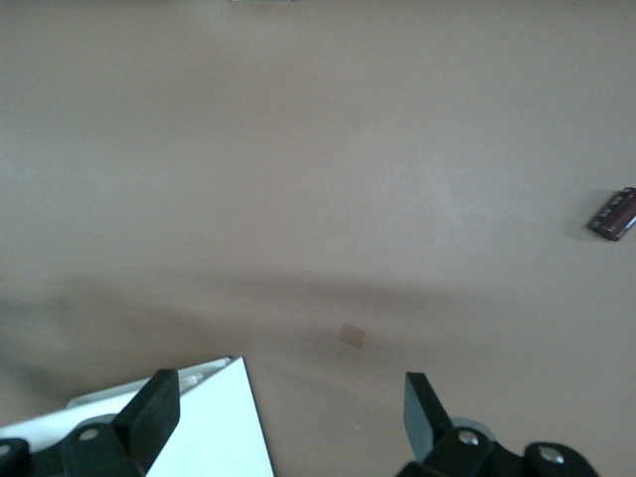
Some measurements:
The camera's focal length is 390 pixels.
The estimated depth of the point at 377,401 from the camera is 0.471m.
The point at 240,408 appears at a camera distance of 0.457m.
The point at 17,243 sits 0.584m from the camera.
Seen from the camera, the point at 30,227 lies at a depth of 0.578m.
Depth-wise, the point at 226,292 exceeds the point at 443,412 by 0.393m.
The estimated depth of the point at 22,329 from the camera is 0.583m.
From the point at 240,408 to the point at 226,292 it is 0.146m.
